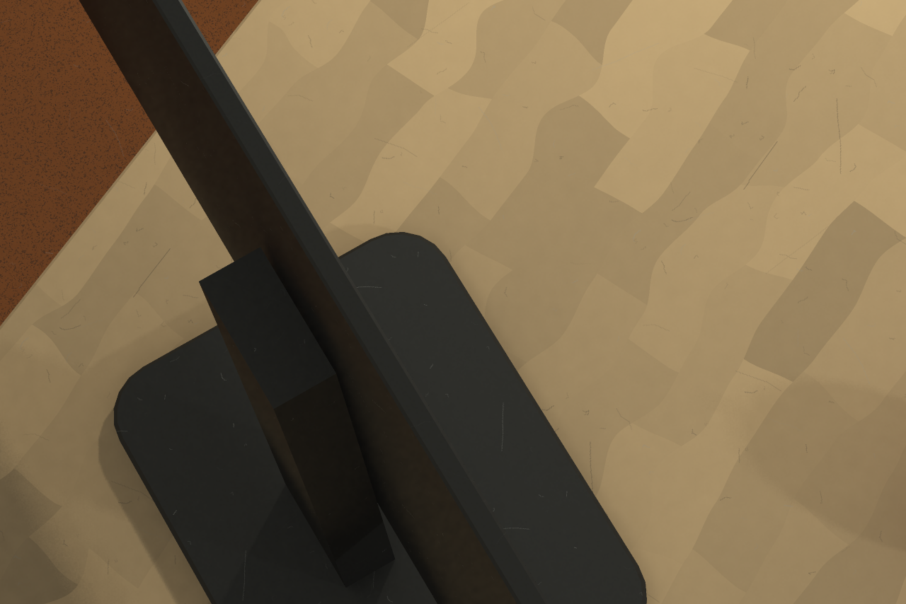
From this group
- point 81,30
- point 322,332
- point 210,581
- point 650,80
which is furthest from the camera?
point 81,30

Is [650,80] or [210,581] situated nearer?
[210,581]

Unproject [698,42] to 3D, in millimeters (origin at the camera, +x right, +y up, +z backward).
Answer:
(116, 123, -1296)

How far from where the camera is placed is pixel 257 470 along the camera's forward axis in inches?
48.36

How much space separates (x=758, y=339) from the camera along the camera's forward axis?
4.088ft

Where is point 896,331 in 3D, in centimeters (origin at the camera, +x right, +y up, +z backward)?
(20.0, -1.3, -124.3)

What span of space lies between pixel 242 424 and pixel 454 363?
0.10 meters

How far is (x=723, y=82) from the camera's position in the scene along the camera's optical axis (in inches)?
50.72

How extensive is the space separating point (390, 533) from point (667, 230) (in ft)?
0.63

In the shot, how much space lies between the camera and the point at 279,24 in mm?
1311

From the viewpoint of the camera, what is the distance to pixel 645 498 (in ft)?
4.02

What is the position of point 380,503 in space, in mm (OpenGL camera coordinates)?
(-30, -83, -1131)

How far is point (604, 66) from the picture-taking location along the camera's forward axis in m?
1.29

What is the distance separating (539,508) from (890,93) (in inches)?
10.21

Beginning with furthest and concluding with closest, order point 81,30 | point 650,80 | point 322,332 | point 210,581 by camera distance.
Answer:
point 81,30
point 650,80
point 210,581
point 322,332

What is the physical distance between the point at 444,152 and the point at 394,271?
0.07 metres

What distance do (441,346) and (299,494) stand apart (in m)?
0.14

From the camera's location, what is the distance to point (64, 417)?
1252mm

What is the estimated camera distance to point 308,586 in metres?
1.21

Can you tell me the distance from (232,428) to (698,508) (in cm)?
21.1

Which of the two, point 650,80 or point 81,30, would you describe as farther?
point 81,30

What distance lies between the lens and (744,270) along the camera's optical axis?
1.26 meters
